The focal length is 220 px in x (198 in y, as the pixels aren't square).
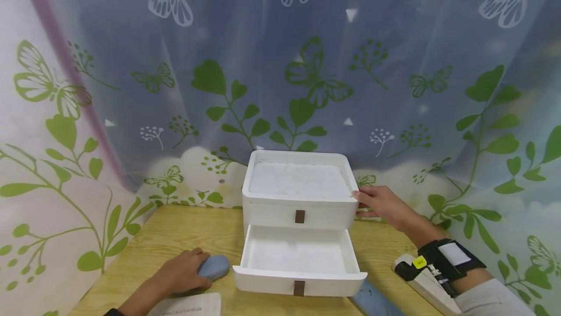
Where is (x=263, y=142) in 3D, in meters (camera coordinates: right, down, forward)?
(-0.047, -0.049, 0.625)

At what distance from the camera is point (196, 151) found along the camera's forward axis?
0.636m

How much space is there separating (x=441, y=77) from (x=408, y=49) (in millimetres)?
100

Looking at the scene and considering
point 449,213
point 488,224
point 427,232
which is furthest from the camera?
point 449,213

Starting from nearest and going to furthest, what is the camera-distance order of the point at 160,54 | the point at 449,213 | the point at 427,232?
the point at 427,232 → the point at 160,54 → the point at 449,213

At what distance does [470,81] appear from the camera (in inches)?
18.12

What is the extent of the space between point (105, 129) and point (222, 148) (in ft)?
0.932

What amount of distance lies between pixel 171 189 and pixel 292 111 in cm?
51.0

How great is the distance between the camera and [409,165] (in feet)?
1.981

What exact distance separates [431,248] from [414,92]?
13.66 inches

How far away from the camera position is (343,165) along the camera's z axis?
1.998 feet

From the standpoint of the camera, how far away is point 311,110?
0.552 meters

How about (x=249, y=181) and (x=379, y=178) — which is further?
(x=379, y=178)

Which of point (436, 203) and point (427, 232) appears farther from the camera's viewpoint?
point (436, 203)

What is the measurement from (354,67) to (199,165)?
1.668 ft

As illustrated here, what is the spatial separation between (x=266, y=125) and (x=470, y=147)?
1.705ft

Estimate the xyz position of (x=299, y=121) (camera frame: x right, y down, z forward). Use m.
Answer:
(0.050, -0.107, 0.574)

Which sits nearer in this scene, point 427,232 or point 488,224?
point 427,232

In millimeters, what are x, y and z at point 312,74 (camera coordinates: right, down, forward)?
(71, -209, 497)

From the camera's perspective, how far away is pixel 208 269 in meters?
0.537

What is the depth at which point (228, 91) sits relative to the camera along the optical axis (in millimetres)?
512

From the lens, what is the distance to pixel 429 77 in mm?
464

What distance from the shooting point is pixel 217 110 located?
544mm
